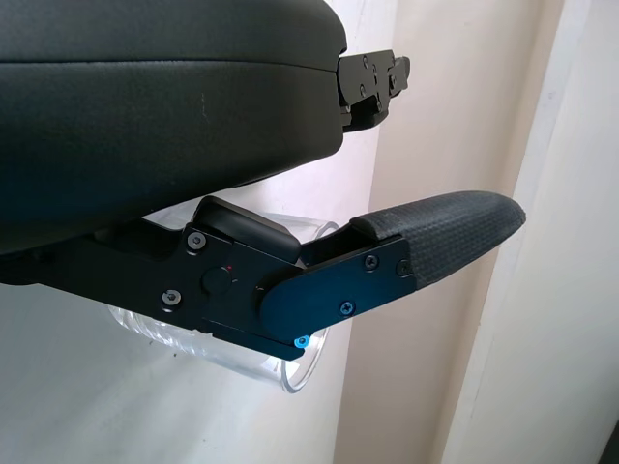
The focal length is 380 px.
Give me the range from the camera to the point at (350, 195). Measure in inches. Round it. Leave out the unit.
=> 18
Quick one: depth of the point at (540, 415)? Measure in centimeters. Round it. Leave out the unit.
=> 75
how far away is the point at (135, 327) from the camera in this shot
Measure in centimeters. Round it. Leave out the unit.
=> 16
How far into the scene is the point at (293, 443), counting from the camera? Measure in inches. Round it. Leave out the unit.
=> 17
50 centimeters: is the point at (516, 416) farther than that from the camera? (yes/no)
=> yes
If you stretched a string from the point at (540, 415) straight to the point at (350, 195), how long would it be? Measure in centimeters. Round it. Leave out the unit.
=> 65
